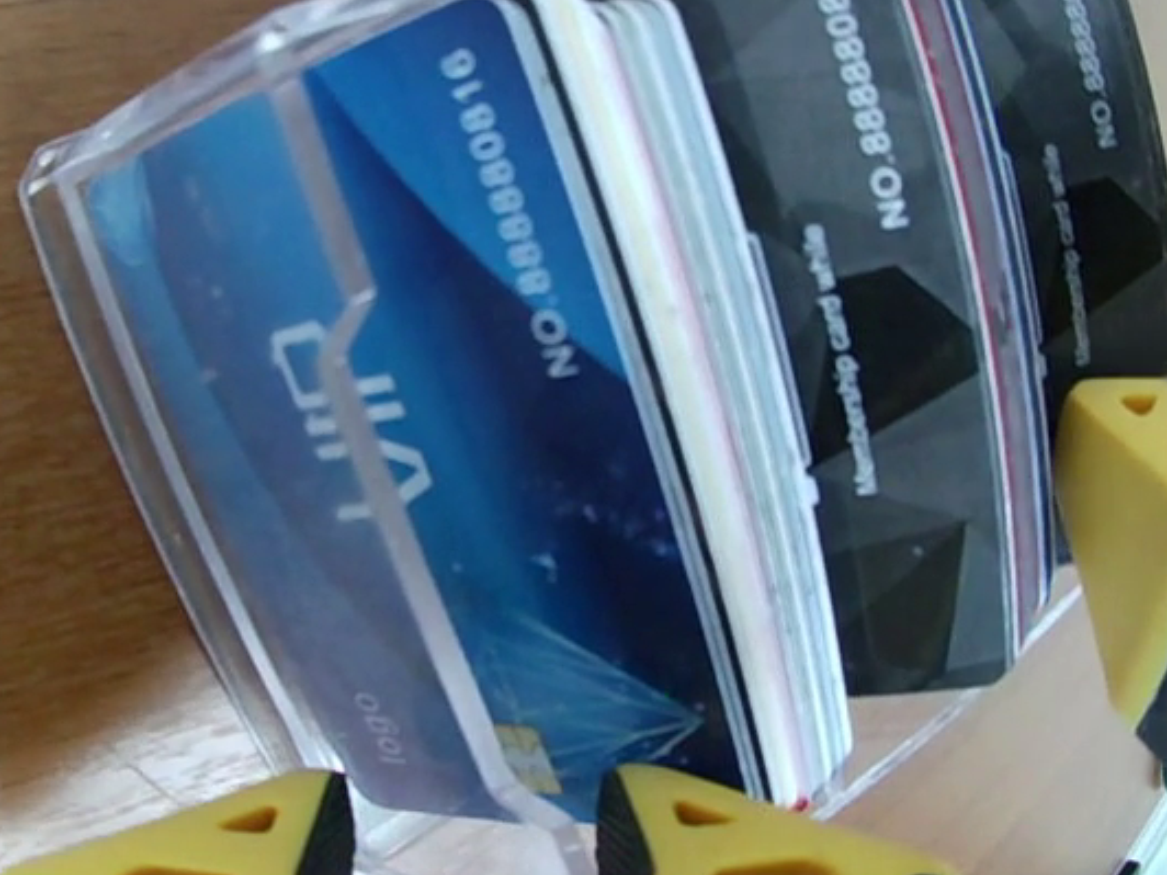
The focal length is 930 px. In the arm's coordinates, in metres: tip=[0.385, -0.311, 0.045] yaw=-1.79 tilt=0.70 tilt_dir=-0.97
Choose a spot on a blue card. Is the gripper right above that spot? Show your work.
Blue card: pixel (488, 378)
Spot straight below the gripper: (513, 789)
Error right in the image ≈ -0.012 m
Error up in the image ≈ 0.044 m
Image right, in the arm's axes = (cos(yaw), sin(yaw)) = (cos(-1.79), sin(-1.79)) = (-0.217, -0.976)
Image up, in the arm's axes = (-sin(yaw), cos(yaw)) = (0.976, -0.217)
Move = error right * image right + error up * image up = -0.012 * (-0.217, -0.976) + 0.044 * (0.976, -0.217) = (0.046, 0.002) m
New position = tip + move = (0.385, -0.311) + (0.046, 0.002) = (0.431, -0.309) m
Distance to move = sqrt(0.046^2 + 0.002^2) = 0.046 m
Lined up (within 0.02 m)? 0.046 >= 0.02, so no
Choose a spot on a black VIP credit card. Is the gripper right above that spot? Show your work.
Black VIP credit card: pixel (1049, 16)
Spot straight below the gripper: (513, 789)
Error right in the image ≈ 0.051 m
Error up in the image ≈ 0.085 m
Image right, in the arm's axes = (cos(yaw), sin(yaw)) = (cos(-1.79), sin(-1.79)) = (-0.217, -0.976)
Image up, in the arm's axes = (-sin(yaw), cos(yaw)) = (0.976, -0.217)
Move = error right * image right + error up * image up = 0.051 * (-0.217, -0.976) + 0.085 * (0.976, -0.217) = (0.072, -0.068) m
New position = tip + move = (0.385, -0.311) + (0.072, -0.068) = (0.457, -0.379) m
Distance to move = sqrt(0.072^2 + (-0.068)^2) = 0.099 m
Lined up (within 0.02 m)? 0.099 >= 0.02, so no
